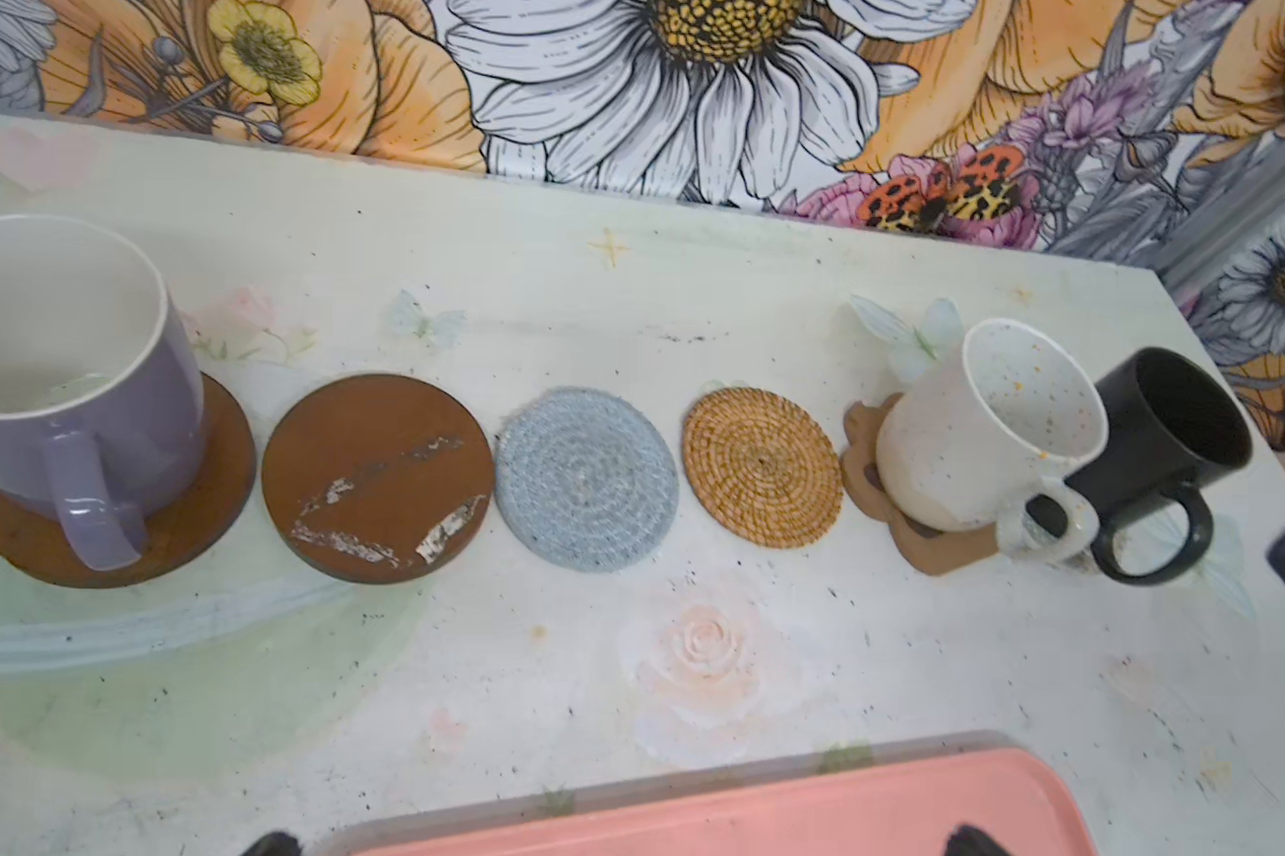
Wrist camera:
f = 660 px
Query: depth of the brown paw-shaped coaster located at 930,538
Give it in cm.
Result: 41.5 cm
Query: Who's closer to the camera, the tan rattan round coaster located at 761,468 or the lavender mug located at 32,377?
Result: the lavender mug
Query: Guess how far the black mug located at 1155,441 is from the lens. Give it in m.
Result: 0.372 m
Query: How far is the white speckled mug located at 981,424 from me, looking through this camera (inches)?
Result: 13.4 in
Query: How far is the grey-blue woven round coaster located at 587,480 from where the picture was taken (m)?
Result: 0.367 m
